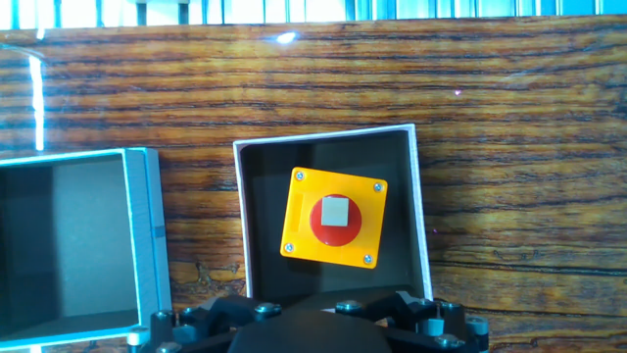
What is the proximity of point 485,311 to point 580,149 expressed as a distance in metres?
0.181

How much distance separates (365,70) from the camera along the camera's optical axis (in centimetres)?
42.8

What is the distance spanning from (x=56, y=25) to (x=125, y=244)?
220mm

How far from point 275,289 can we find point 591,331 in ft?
1.007

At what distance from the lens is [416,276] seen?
386 millimetres

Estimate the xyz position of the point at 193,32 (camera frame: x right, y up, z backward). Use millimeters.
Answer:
(-118, 134, -426)

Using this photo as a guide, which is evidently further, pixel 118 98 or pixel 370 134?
pixel 118 98

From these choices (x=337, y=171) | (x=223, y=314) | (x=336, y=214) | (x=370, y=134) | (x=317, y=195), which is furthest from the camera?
(x=337, y=171)

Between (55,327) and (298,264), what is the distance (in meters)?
0.217

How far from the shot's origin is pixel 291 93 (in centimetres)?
42.8

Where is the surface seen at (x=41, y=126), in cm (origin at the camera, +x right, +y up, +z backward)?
(-26.2, 4.4, -42.4)

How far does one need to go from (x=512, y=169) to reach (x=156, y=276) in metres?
0.347

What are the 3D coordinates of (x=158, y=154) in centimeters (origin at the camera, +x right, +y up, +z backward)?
(-15.1, 1.7, -42.4)

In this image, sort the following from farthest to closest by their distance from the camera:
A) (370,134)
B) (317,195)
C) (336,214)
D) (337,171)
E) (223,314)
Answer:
(337,171)
(370,134)
(317,195)
(336,214)
(223,314)

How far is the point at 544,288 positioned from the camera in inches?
16.84

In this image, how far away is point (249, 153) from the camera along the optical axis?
0.418 metres

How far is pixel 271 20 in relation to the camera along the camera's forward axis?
42.9 centimetres

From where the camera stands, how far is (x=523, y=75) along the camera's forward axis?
43.0cm

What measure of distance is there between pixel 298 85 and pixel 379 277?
19.9 cm

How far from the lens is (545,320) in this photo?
0.427 meters

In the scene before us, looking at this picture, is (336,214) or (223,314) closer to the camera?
(223,314)

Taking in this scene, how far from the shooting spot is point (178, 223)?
0.426 metres

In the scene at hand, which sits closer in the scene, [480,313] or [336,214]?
[336,214]
